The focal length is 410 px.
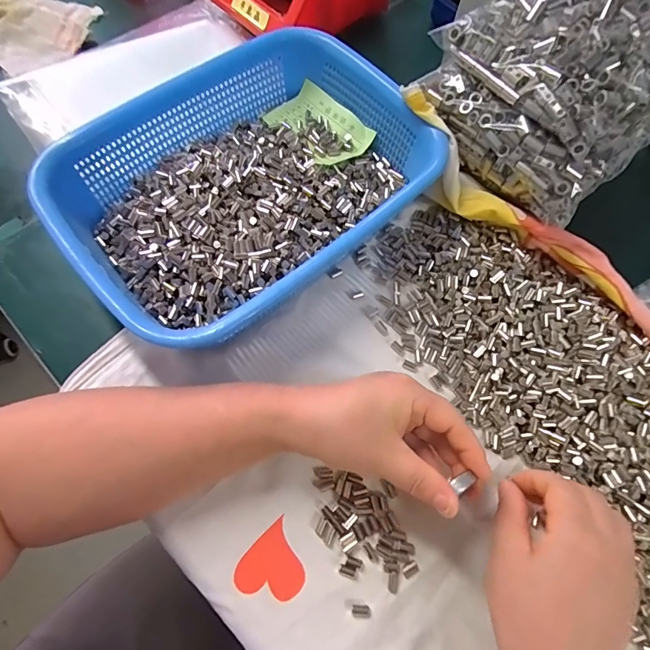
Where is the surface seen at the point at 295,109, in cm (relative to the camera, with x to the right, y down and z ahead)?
(-2.8, -21.0, 40.3)

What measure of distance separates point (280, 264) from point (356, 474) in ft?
0.543

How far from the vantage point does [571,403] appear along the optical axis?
0.309 m

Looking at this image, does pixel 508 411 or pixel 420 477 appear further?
pixel 508 411

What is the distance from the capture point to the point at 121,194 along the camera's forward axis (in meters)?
0.362

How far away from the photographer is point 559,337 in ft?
1.059

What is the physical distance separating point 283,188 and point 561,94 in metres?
0.209

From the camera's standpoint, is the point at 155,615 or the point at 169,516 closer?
the point at 169,516

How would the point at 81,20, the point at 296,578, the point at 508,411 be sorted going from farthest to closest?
the point at 81,20 > the point at 508,411 > the point at 296,578

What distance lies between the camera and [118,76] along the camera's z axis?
16.69 inches

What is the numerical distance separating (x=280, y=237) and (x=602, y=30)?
268 mm

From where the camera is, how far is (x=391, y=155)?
384 mm

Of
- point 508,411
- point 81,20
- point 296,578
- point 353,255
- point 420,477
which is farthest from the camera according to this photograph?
point 81,20

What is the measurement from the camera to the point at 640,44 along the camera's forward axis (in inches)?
11.27

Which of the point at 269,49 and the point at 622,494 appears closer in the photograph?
the point at 622,494

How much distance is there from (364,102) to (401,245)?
13.5cm

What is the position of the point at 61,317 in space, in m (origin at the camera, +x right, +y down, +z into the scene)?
(-0.217, -0.006, 0.339)

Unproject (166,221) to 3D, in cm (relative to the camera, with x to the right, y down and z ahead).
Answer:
(-12.4, -8.1, 32.4)

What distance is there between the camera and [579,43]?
0.937 ft

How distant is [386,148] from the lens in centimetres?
38.5

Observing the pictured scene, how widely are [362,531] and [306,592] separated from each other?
0.170ft

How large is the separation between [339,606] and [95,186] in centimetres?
36.4

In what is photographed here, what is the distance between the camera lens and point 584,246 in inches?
12.98
